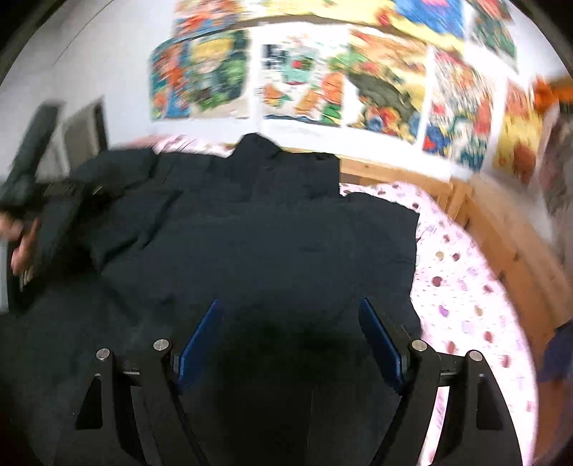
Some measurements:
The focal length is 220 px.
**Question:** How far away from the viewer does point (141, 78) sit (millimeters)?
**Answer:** 622 mm.

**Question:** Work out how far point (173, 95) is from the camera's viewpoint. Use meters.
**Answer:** 0.666 m.

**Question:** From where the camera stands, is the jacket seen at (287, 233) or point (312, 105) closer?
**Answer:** The jacket seen at (287, 233).

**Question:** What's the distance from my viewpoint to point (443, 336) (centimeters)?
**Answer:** 21.6 cm.

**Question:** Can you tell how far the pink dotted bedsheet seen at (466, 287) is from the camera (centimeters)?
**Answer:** 26.7 cm.

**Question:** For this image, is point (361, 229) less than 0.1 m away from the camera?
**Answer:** No.

